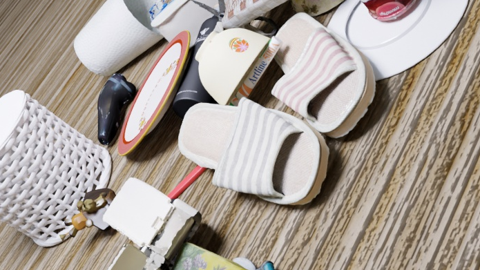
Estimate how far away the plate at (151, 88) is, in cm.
103.9
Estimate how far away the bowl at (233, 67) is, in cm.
89.5
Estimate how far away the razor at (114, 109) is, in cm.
113.6
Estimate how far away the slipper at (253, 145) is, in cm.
78.9
